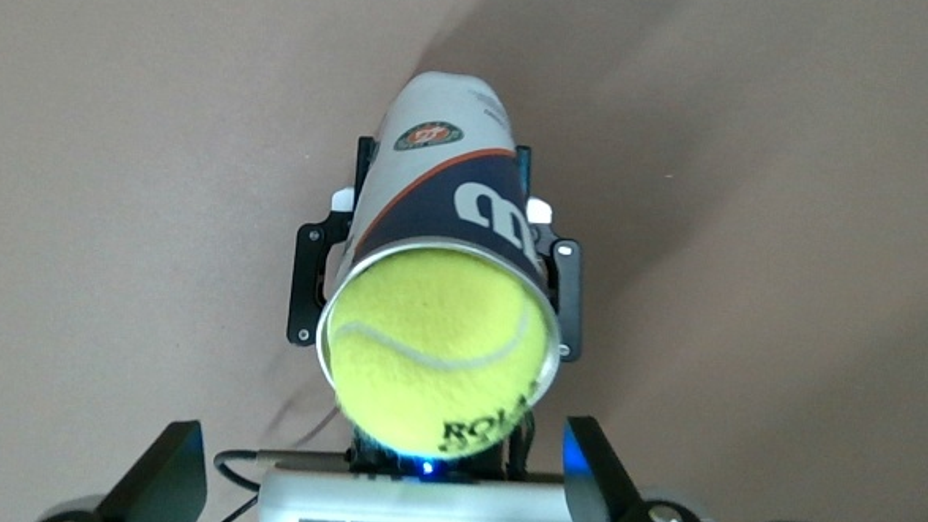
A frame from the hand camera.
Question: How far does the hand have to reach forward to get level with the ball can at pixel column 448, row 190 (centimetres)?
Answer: approximately 4.3 centimetres

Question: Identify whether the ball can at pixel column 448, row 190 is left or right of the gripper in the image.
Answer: right

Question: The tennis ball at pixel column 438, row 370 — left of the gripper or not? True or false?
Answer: false

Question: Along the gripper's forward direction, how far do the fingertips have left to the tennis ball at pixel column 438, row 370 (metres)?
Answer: approximately 0.006 metres

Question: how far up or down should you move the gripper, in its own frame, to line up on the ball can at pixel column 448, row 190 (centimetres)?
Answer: 6.0 centimetres up

